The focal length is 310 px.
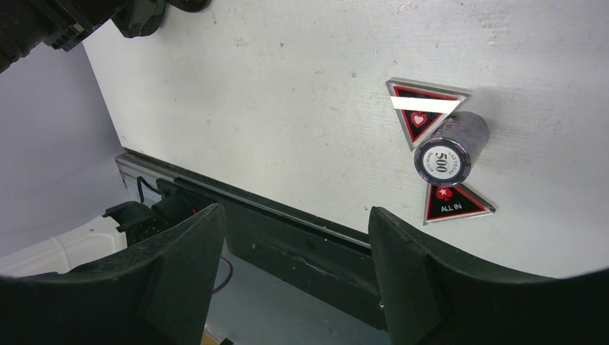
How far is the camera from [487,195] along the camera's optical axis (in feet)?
0.925

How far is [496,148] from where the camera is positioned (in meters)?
0.261

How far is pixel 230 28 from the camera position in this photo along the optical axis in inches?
15.00

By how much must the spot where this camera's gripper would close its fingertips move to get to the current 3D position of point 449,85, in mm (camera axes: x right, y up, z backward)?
(128, 91, -113)

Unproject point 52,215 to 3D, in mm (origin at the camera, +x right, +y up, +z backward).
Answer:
(-571, -101, -705)

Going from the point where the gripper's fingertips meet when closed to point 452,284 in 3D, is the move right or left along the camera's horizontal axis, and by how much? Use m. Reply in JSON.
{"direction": "right", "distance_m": 0.036}

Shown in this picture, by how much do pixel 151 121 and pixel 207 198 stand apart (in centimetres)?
19.0

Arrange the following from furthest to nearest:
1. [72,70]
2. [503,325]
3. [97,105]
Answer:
[97,105] → [72,70] → [503,325]

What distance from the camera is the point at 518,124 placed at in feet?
0.802

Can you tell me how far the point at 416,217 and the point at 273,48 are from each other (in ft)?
0.812

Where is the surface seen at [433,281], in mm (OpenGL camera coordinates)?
(33, -27, -78)

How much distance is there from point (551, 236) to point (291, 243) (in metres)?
0.331

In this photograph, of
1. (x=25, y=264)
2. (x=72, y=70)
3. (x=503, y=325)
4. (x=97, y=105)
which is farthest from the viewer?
(x=97, y=105)

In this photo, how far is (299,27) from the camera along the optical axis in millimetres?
325

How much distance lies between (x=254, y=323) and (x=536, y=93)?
705 mm

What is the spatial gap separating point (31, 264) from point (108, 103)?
1.281ft

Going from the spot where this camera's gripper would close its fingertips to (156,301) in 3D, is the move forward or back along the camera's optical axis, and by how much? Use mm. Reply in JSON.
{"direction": "back", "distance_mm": 71}

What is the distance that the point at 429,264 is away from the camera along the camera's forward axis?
81 millimetres

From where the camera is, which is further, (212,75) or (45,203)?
(45,203)

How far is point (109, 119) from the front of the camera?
756 millimetres

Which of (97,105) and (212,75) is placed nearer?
(212,75)

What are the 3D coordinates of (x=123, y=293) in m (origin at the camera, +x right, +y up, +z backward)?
(-0.037, -0.025, -0.064)

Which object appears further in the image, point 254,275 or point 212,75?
point 254,275

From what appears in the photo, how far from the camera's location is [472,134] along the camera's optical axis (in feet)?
0.754

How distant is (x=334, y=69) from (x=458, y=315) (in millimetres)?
290

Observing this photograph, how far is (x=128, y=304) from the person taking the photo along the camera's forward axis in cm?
6.6

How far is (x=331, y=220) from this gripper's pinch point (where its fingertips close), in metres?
0.278
